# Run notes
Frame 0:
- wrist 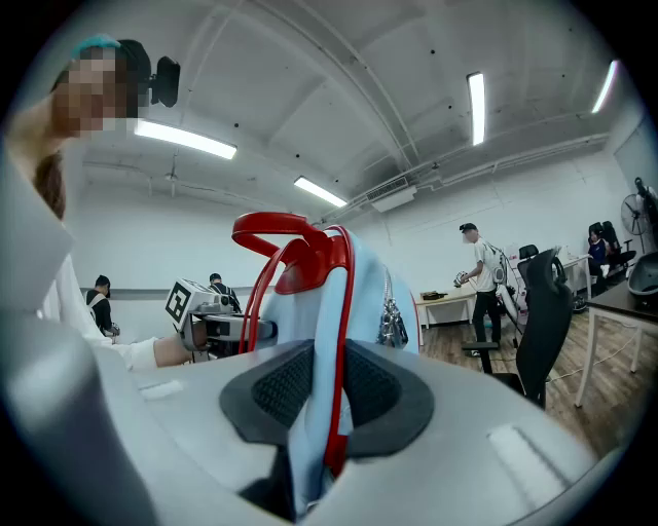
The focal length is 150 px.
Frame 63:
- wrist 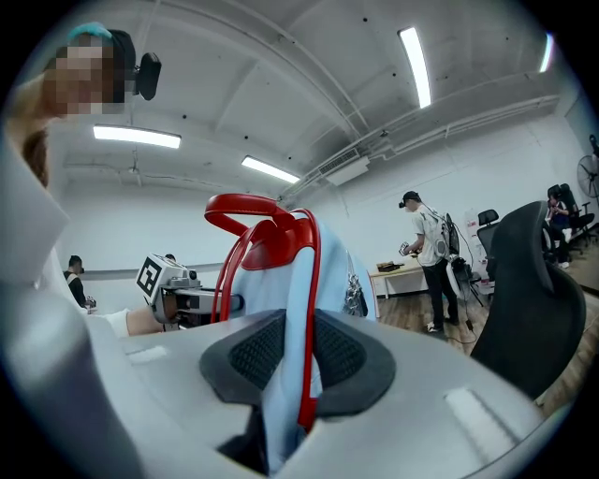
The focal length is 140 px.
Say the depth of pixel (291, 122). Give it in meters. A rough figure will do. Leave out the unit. 2.1
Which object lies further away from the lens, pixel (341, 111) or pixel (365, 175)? pixel (365, 175)
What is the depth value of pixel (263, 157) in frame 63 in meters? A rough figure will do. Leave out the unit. 2.6
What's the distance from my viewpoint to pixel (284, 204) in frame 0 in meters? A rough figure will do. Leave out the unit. 3.4
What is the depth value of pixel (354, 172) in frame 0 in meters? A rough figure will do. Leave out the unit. 3.1
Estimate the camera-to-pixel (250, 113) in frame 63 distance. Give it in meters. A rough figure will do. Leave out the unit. 1.8
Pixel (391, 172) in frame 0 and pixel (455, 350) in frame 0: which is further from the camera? pixel (391, 172) in frame 0
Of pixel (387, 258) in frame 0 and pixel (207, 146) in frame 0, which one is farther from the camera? pixel (387, 258) in frame 0
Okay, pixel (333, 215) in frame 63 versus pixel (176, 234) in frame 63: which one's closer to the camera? pixel (176, 234) in frame 63
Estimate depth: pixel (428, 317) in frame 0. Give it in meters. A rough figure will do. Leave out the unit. 3.1
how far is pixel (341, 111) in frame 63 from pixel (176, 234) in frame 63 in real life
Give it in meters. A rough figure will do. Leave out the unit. 3.8
